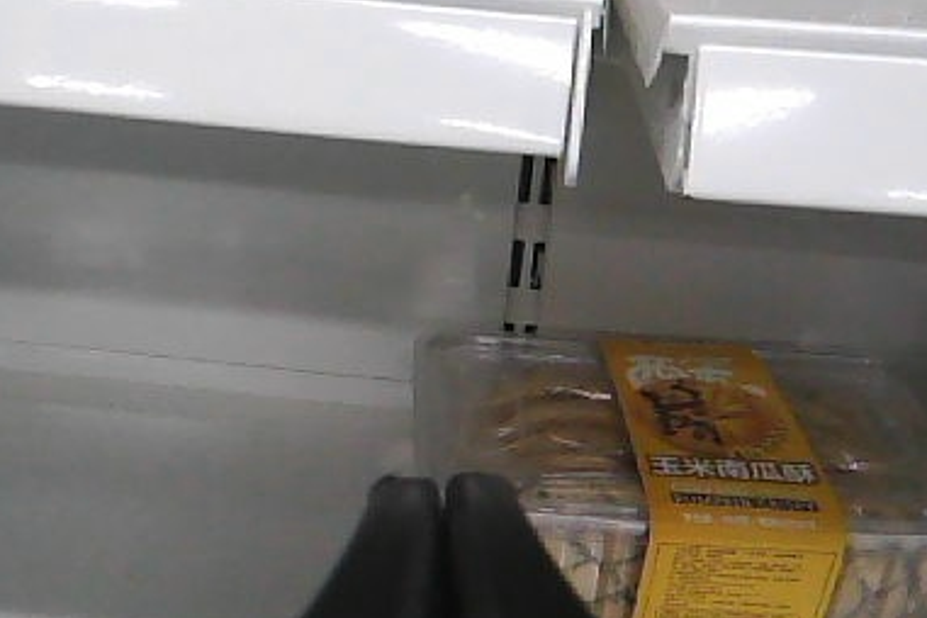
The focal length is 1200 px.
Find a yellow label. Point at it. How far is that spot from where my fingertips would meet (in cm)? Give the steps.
Where the fingertips would meet: pixel (439, 561), depth ≈ 12.0 cm
Yellow label: pixel (745, 546), depth ≈ 44.2 cm
Ahead = object depth − fingertip depth = 44.2 − 12.0 = 32.2 cm
Right of the fingertips ≈ 11.2 cm
Down from the fingertips ≈ 7.4 cm
Total distance = √(ahead² + right² + down²) = √(32.2² + 11.2² + 7.4²) = 34.9 cm
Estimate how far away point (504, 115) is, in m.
0.25
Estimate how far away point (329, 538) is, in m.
0.57
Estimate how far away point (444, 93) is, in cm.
24.7
